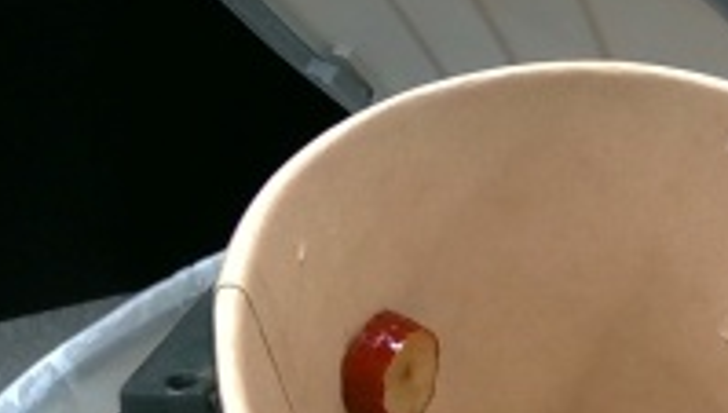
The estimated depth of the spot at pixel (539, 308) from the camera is 14 cm.
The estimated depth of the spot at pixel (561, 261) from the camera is 13 cm.
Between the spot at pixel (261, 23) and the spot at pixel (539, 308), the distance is 16 cm.
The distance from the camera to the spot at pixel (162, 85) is 110 cm.
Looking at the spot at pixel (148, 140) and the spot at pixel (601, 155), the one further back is the spot at pixel (148, 140).
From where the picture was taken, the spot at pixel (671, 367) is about 13 cm away.
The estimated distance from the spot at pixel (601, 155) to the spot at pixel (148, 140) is 106 cm.
